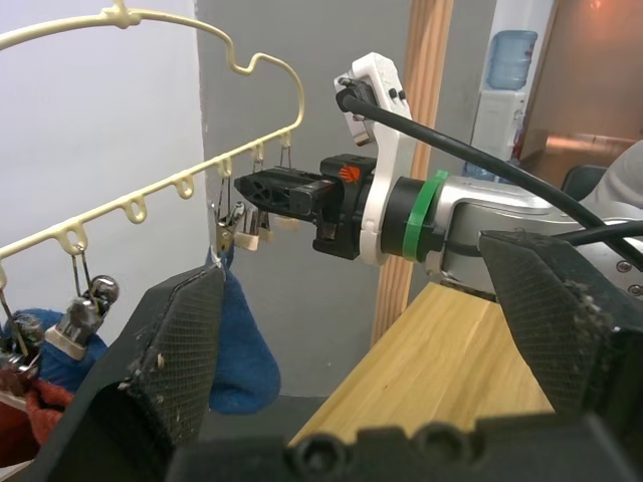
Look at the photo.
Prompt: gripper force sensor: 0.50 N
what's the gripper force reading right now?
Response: 0.50 N

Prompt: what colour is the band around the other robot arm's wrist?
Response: Green

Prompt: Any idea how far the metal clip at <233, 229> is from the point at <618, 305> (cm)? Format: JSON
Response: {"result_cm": 20.5}

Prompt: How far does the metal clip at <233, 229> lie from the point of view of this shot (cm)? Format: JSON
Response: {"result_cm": 24.3}

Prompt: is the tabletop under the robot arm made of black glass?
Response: No, the tabletop is light wood.

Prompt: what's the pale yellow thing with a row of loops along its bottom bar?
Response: A clothes hanger with clips

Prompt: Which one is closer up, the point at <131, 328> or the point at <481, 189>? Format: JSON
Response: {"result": "point at <131, 328>"}

